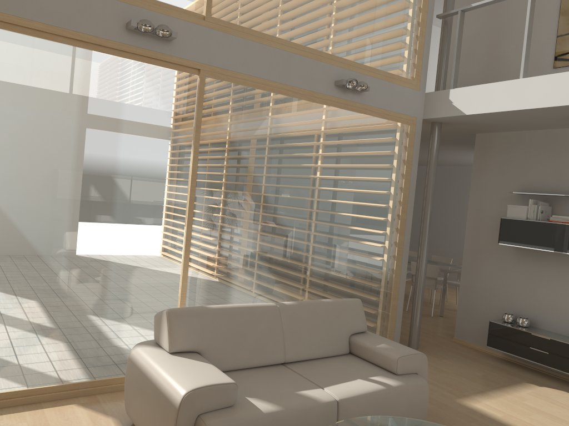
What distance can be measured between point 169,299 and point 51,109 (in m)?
1.73

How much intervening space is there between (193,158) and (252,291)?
4.39 ft

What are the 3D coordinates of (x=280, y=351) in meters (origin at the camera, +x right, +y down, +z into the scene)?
(-0.03, 1.02, 3.62)

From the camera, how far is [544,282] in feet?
18.1

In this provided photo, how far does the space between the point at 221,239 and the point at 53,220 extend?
1361 mm

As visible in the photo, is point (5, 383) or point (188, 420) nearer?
point (188, 420)

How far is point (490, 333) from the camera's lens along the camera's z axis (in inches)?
223

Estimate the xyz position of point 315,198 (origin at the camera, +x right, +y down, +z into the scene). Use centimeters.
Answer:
(31, -15, 488)

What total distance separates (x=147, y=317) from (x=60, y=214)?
1082 mm

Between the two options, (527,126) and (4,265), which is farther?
(527,126)

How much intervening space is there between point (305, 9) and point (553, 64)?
2996 mm

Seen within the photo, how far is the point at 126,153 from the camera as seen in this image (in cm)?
382

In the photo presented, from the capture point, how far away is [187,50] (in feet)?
13.1

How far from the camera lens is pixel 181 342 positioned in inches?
127

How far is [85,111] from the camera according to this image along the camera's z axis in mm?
3630

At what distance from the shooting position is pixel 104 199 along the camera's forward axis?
376 centimetres

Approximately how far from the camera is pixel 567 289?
17.4ft

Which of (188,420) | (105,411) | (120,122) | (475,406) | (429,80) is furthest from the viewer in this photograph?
(429,80)

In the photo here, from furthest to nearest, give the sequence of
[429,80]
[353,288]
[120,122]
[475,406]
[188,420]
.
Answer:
[429,80]
[353,288]
[475,406]
[120,122]
[188,420]

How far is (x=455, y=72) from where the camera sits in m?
5.41

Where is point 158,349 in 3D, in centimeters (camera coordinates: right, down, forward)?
(-84, 91, 327)

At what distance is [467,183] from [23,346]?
31.0 ft

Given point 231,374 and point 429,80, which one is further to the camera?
point 429,80
